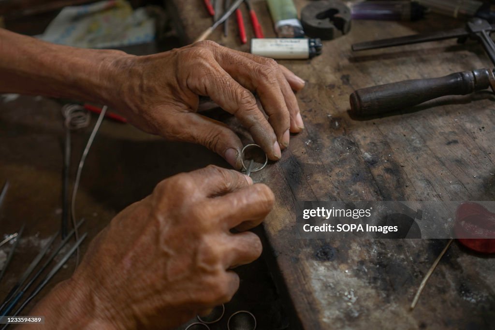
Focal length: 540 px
1. Using depth, how far is the thin metal pin located at (429, 274) from the thin metal wire located at (78, 175)?
37.1 centimeters
2. Of the thin metal wire located at (78, 175) and the thin metal pin located at (429, 274), which lies nearer to the camera?
the thin metal pin
